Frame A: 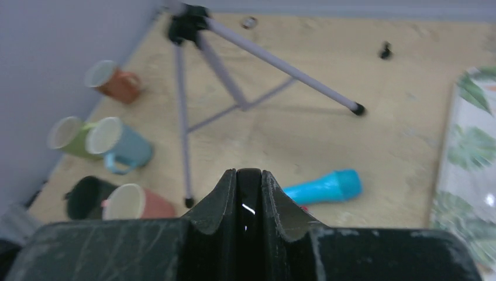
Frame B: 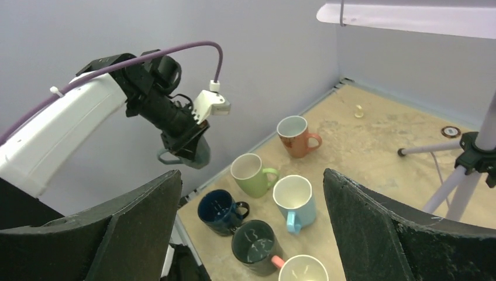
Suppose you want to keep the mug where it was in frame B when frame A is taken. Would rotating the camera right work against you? yes
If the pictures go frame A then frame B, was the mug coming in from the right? no
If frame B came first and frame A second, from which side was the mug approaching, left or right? right
